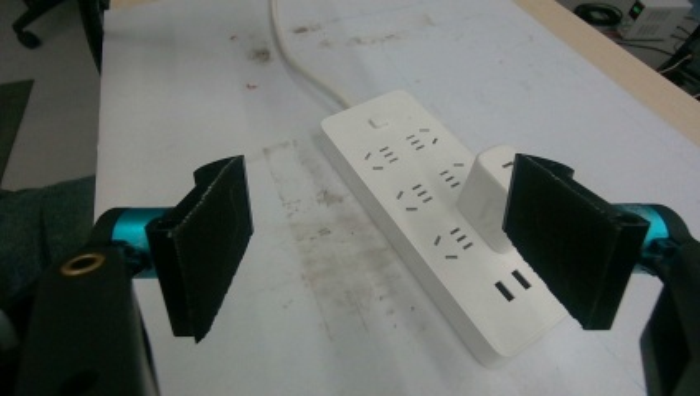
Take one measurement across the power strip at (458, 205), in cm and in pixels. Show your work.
Physical size ≈ 20.9 cm
Opposite edges: (379, 98), (548, 328)
Size in the image = sqrt((548 - 379)^2 + (328 - 98)^2) = 285 px
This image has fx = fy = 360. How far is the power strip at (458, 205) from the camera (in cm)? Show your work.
Depth = focal length * physical size / size in the image = 360 * 20.9 / 285 = 26.4 cm
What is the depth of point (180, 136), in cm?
32.7
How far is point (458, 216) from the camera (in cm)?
24.1
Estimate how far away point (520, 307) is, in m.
0.204
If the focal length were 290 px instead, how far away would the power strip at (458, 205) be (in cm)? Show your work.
Depth = focal length * physical size / size in the image = 290 * 20.9 / 285 = 21.3 cm
